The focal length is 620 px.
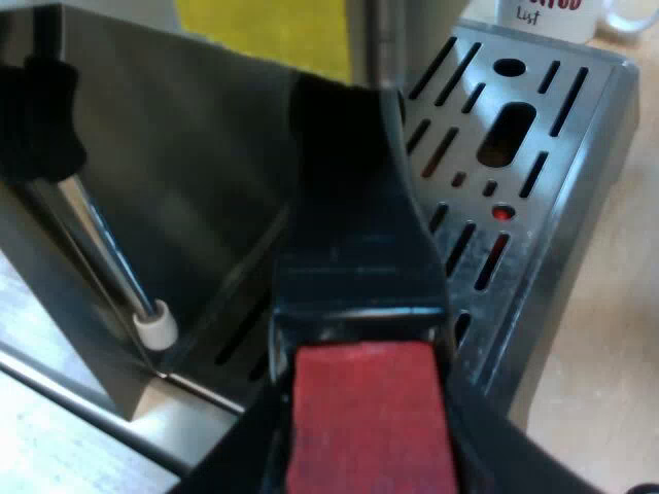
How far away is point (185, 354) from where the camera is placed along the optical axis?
0.828ft

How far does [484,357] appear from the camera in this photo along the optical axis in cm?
24.4

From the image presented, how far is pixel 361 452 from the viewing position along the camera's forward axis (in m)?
0.08

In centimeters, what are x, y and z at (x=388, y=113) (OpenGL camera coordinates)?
(0.9, 2.7, -11.3)

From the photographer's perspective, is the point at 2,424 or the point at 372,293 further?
the point at 2,424

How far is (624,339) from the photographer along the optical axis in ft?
1.02

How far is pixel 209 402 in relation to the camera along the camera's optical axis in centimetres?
23.9

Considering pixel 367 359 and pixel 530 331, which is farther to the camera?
pixel 530 331

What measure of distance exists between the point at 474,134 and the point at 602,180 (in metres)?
0.07

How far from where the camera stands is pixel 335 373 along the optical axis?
8.3 centimetres

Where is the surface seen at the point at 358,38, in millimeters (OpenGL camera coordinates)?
(2, 23, -65)

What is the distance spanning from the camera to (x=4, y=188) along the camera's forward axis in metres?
0.16

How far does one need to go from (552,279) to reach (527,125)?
0.11m

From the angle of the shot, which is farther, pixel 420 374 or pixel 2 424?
pixel 2 424

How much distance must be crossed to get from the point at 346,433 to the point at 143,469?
0.17m

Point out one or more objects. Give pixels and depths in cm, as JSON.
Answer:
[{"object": "holder", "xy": [360, 298], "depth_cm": 8.6}]

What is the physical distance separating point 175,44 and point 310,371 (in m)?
0.15

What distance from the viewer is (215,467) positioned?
80mm
